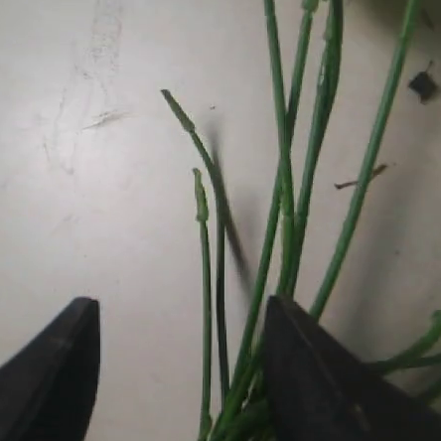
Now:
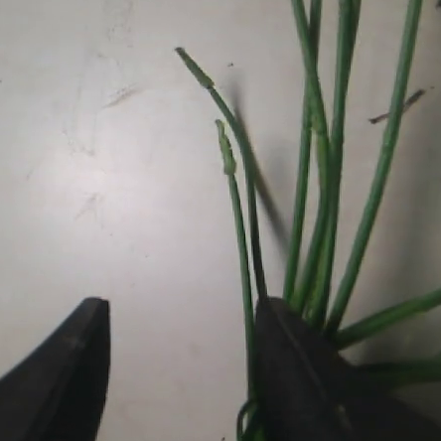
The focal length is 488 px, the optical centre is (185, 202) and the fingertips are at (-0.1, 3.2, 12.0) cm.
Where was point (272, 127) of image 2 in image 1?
[246, 177]
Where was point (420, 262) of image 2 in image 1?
[369, 326]
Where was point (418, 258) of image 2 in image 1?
[367, 322]
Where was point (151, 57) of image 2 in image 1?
[136, 86]
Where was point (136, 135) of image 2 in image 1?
[116, 161]
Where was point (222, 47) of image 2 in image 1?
[208, 91]
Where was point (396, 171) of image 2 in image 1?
[358, 239]
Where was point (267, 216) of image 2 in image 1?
[234, 261]
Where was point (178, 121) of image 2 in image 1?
[157, 155]
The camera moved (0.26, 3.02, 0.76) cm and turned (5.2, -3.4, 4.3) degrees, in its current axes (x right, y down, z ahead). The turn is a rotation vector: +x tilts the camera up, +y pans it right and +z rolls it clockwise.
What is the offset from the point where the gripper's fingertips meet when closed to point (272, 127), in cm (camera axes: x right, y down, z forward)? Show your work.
Match in image 1: (246, 177)
Lens distortion: small
Without the rotation = (246, 177) rotated by (-5.2, 3.4, -4.3) degrees = (275, 216)
Parallax in y = 216 - 127 = 89 px
Pixels from centre = 216 - 202 = 14 px
Depth = (focal length * move down - pixels from centre * move ahead) / parallax = (488 * 3.02 - 14 * 0.76) / 89 = (1473.76 - 10.64) / 89 = 1463.12 / 89 = 16.4 cm
Right of the camera = (x - centre x) * depth / focal length = (272 - 185) * 16.4 / 488 = 2.9 cm
Down from the camera = (y - centre y) * depth / focal length = (127 - 202) * 16.4 / 488 = -2.5 cm
Offset = (right, down, depth) - fingertips = (2.9, -2.5, 16.4) - (-0.1, 3.2, 12.0) = (3.0, -5.7, 4.4) cm
Between the fingers? no
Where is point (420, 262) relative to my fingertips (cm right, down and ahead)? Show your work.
Match in image 1: (369, 326)
Lens distortion: small
Without the rotation = (369, 326) rotated by (-5.2, 3.4, -4.3) degrees = (419, 362)
Parallax in y = 362 - 262 = 100 px
Pixels from centre = 362 - 202 = 160 px
Depth = (focal length * move down - pixels from centre * move ahead) / parallax = (488 * 3.02 - 160 * 0.76) / 100 = (1473.76 - 121.6) / 100 = 1352.16 / 100 = 13.5 cm
Right of the camera = (x - centre x) * depth / focal length = (420 - 185) * 13.5 / 488 = 6.5 cm
Down from the camera = (y - centre y) * depth / focal length = (262 - 202) * 13.5 / 488 = 1.7 cm
Offset = (right, down, depth) - fingertips = (6.5, 1.7, 13.5) - (-0.1, 3.2, 12.0) = (6.6, -1.5, 1.5) cm
Between the fingers? no
